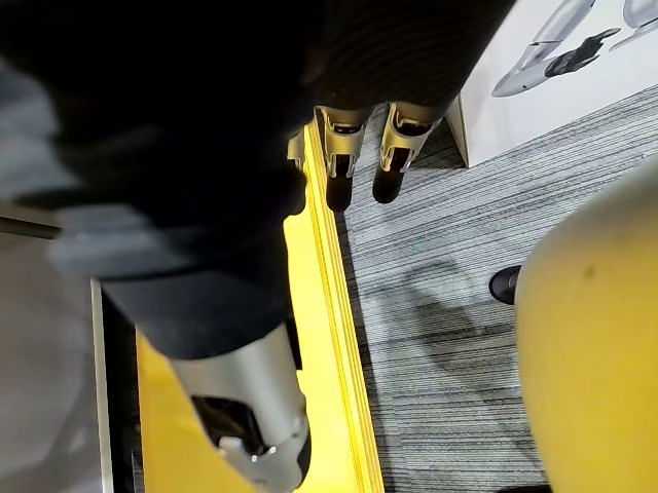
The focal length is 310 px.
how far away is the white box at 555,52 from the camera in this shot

12.8 inches

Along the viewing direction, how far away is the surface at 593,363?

4.8 inches

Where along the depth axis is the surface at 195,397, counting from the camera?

3.1 inches

